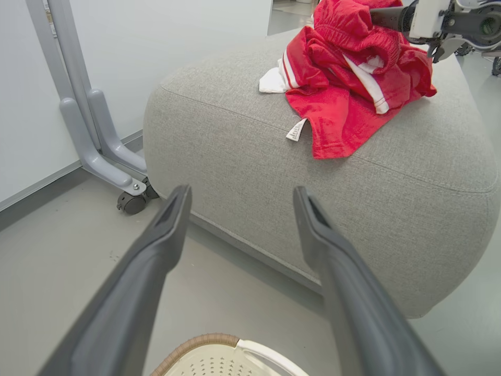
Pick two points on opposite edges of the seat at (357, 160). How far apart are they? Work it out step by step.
Actual size: about 50.8 cm
Edges: (158, 84), (499, 214)
Size in the image = sqrt((499 - 158)^2 + (214 - 84)^2) = 365 px
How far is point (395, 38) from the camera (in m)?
0.291
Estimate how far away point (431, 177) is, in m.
0.283
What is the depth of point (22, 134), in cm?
51.2
